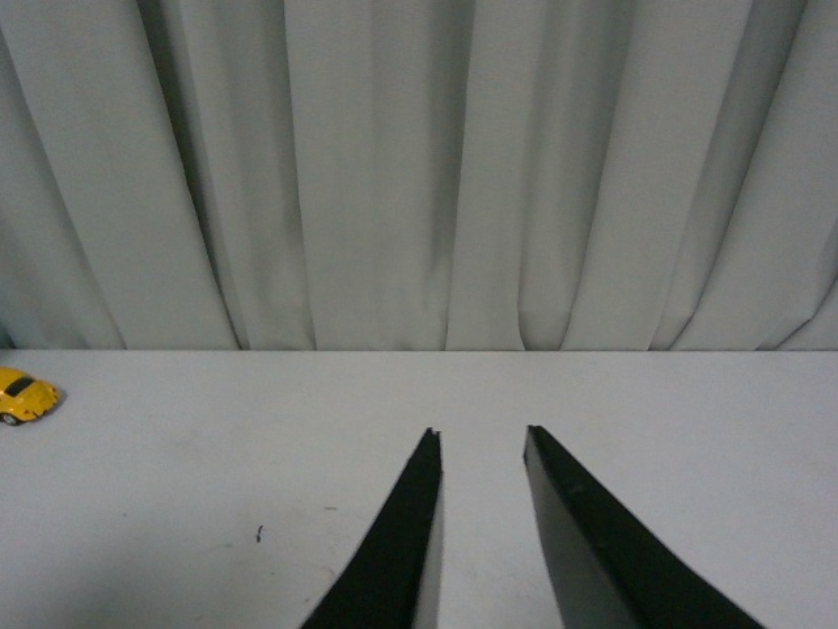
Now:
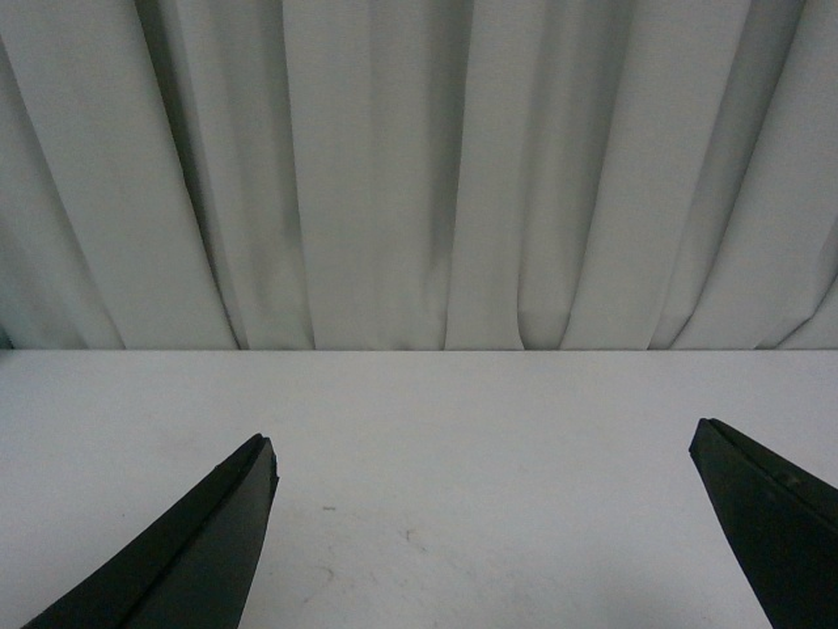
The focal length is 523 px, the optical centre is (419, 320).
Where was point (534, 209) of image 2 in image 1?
[536, 209]
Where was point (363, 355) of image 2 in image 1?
[364, 355]
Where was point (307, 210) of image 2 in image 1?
[308, 210]
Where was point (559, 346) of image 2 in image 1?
[560, 347]
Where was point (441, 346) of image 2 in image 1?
[442, 347]
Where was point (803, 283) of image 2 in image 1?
[803, 284]
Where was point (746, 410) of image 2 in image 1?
[747, 411]
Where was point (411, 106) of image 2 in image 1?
[413, 107]
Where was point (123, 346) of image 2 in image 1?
[124, 346]
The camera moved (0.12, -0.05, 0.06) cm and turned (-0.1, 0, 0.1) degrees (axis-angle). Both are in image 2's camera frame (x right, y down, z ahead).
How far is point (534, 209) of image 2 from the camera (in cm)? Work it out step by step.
Same point in image 1: (536, 209)
Lens distortion: small
With the camera's turn undone = (536, 209) rotated by (0.1, 0, -0.1) degrees = (536, 208)
Shift in x = 536 - 534 = 2 px, too small to triangulate
Estimated depth: about 46.9 cm
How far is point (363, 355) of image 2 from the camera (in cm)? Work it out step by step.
Same point in image 1: (364, 355)
Lens distortion: small
With the camera's turn undone = (364, 355) rotated by (0.1, 0, -0.1) degrees = (364, 354)
Shift in x = 364 - 363 = 1 px, too small to triangulate
Estimated depth: about 58.1 cm
